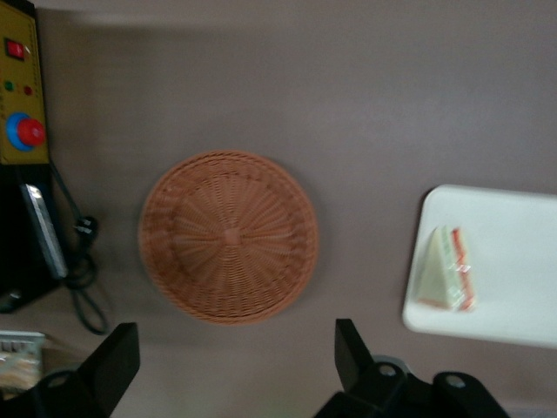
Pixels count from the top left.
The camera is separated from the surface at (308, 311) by 0.628 m.
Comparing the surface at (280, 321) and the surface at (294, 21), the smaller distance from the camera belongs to the surface at (294, 21).
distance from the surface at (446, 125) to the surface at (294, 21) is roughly 0.304 m
